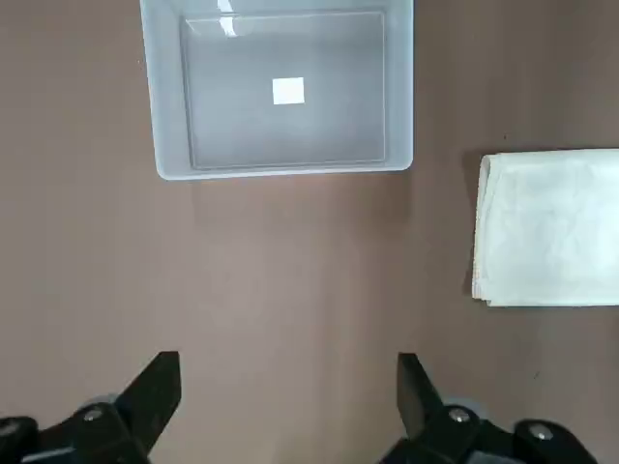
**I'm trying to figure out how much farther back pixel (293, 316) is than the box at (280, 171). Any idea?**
Something like 0.13m.

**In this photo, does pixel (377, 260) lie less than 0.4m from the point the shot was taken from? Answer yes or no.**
No

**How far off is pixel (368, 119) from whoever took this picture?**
It's 0.56m away.

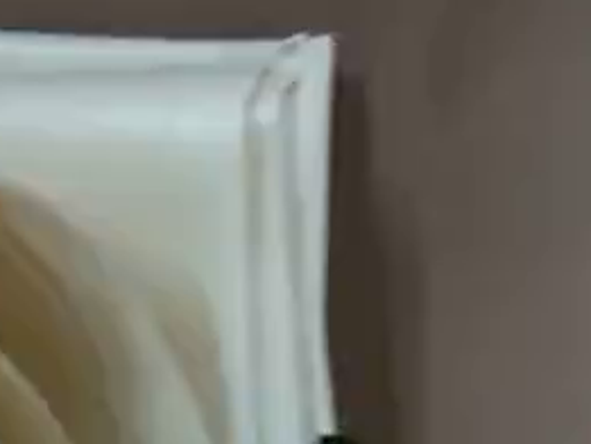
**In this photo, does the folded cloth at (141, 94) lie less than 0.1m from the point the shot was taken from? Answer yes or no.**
No

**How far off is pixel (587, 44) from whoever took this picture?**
It's 0.23m away.

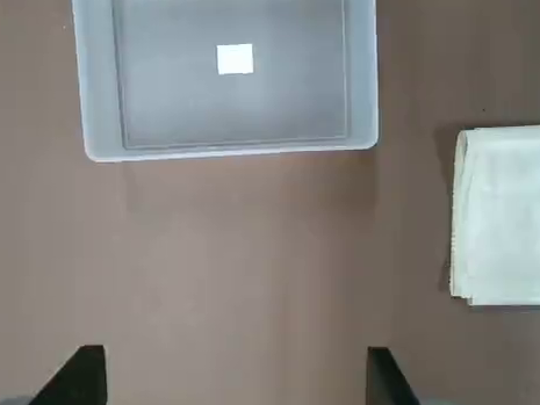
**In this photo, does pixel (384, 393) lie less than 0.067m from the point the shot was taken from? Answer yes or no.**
No

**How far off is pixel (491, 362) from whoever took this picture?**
It's 0.63m away.

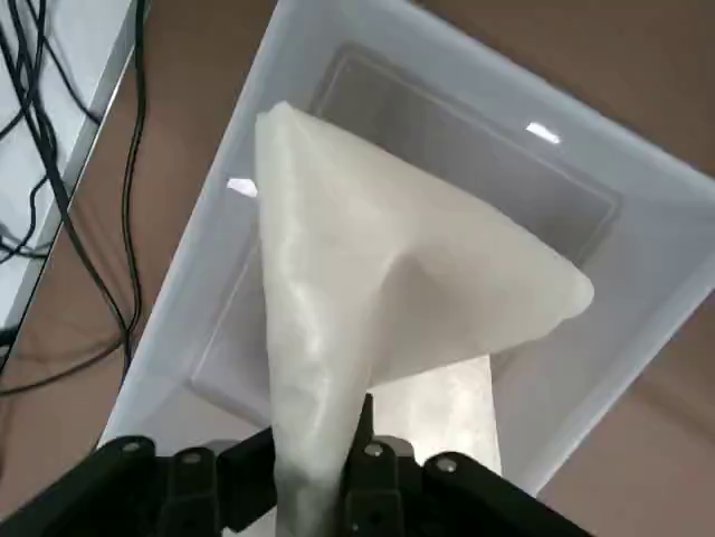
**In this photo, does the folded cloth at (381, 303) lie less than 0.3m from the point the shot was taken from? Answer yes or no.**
Yes

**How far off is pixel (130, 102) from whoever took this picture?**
It's 0.31m away.

